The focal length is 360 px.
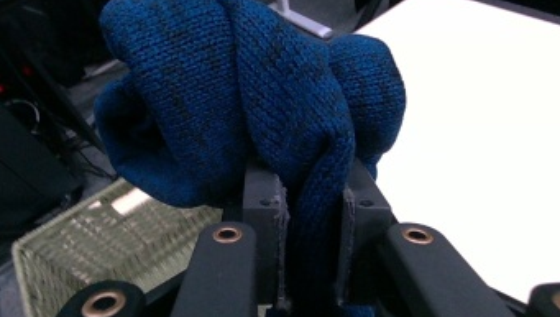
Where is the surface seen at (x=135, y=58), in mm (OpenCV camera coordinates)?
(-34, -24, 82)

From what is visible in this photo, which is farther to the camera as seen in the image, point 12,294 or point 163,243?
point 12,294

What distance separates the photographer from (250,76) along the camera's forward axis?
8.7 centimetres

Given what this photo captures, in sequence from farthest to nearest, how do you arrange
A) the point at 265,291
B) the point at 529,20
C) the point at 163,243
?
the point at 529,20 → the point at 163,243 → the point at 265,291

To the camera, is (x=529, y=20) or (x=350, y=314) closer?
(x=350, y=314)

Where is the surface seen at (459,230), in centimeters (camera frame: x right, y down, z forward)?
(19.8, 8.0, 40.0)

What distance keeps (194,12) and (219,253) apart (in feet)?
0.186

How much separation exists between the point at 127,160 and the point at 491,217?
40.5 cm

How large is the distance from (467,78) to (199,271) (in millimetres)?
590

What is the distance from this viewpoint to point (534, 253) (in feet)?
1.224

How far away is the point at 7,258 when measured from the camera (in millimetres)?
1243

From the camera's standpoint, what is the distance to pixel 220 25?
8.6 centimetres

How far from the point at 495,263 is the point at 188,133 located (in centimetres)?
39.2

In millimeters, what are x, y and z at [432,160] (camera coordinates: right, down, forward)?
(196, 2, 463)

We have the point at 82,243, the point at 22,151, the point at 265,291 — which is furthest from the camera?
the point at 22,151

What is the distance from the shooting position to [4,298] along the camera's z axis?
1.149 metres

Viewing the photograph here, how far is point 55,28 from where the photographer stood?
173.2cm

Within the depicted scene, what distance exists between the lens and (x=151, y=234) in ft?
1.428

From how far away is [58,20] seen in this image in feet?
5.648

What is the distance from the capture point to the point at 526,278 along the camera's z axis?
0.359 m

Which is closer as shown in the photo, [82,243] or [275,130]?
[275,130]

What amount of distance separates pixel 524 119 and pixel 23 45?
54.37 inches

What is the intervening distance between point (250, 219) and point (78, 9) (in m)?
2.093
